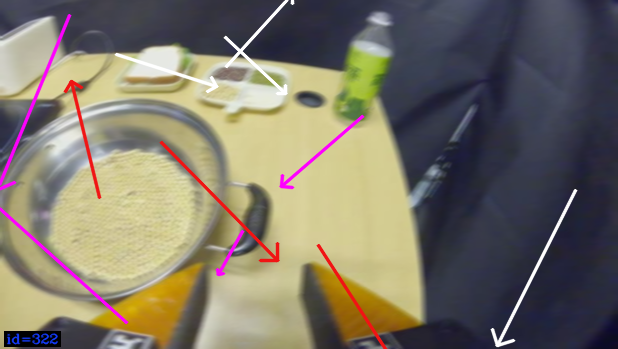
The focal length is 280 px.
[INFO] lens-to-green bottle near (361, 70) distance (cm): 37
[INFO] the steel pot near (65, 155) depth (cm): 25
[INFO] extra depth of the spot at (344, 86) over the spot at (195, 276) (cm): 28
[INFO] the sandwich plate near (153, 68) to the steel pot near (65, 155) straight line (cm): 28
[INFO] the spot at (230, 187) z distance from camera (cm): 33
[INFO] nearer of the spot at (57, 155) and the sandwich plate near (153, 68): spot at (57, 155)
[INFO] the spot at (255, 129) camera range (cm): 41
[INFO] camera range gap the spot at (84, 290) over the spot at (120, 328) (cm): 9
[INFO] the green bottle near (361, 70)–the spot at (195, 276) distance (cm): 36
